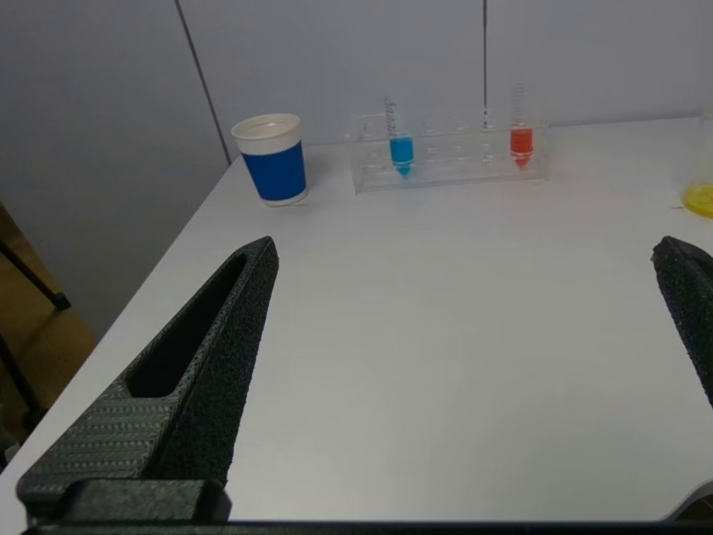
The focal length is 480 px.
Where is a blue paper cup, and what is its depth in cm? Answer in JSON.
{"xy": [259, 146], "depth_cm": 54.4}
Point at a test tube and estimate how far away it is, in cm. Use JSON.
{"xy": [401, 142], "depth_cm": 58.9}
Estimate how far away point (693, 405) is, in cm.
31.6
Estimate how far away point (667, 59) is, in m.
0.693
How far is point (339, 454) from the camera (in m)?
0.307
